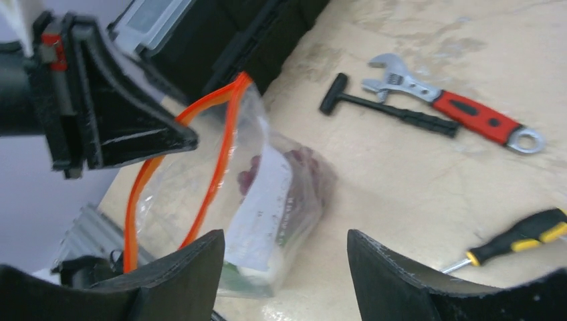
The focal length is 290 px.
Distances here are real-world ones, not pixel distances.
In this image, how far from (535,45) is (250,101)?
40.1 centimetres

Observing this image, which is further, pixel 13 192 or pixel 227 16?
pixel 13 192

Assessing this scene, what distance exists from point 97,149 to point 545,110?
1.570ft

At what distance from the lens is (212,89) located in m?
0.442

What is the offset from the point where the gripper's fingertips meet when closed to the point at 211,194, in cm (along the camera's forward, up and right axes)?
(7.0, 1.3, -5.5)

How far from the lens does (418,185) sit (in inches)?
15.02

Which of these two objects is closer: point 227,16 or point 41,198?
point 227,16

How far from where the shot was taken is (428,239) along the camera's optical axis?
35.4 cm

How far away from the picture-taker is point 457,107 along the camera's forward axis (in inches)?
15.01

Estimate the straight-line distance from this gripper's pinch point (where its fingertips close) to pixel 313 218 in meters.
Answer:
0.238

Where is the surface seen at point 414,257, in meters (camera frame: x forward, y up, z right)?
(0.353, -0.114, 0.155)

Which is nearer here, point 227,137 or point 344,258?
point 227,137

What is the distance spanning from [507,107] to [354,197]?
22.8 centimetres

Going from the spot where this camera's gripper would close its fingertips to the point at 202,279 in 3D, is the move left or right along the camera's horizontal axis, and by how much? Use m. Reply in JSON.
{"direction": "left", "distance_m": 0.029}

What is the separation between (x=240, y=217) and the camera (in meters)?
0.247

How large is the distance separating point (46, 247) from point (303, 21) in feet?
2.353

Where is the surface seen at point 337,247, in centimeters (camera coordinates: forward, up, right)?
(39.6, -11.4, 6.7)

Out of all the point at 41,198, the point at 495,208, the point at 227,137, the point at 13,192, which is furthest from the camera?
the point at 41,198

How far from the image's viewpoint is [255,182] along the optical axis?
0.249 metres

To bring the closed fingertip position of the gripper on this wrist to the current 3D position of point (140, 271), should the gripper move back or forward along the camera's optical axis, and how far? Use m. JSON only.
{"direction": "back", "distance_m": 0.061}

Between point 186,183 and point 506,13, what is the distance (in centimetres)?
59.0

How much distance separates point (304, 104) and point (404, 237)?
0.885 feet

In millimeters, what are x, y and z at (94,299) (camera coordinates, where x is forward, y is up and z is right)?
(47, -22, -32)

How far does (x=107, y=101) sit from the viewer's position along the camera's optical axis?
205mm

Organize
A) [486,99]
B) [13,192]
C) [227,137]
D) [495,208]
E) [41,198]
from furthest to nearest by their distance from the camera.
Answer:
[41,198]
[13,192]
[486,99]
[495,208]
[227,137]

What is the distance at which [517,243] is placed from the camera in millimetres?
297

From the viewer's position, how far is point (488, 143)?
1.195 feet
